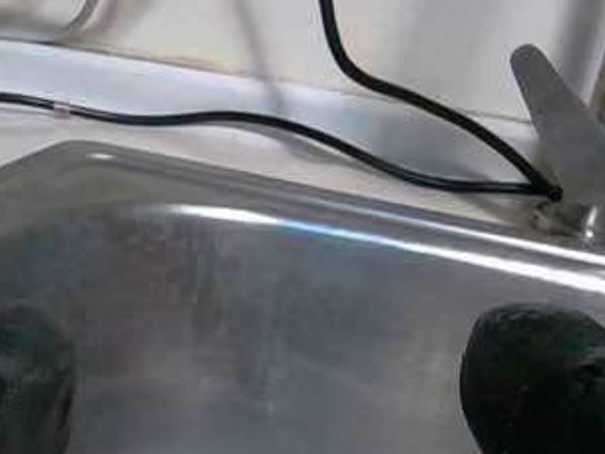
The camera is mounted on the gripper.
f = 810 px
Q1. What's the depth of pixel (42, 32) in this frame (millimetres)? Answer in JSON.
A1. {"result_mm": 489}

Q2. Distance from camera: which is greater, pixel (341, 285) or pixel (271, 16)? Answer in JSON.
A2. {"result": "pixel (271, 16)"}

Q3. Any idea how far pixel (223, 293) is from pixel (341, 285) (millimetres)? Answer in JSON.
A3. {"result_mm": 55}

